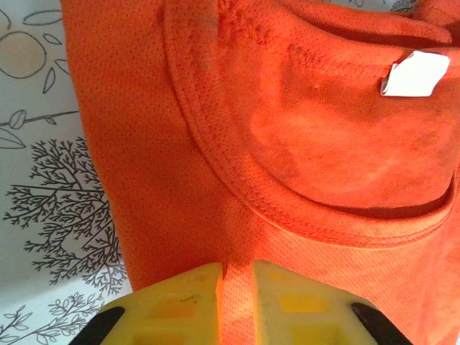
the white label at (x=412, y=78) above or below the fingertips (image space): above
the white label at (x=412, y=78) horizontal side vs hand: right
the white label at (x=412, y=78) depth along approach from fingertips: 0.048 metres
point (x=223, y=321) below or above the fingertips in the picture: below
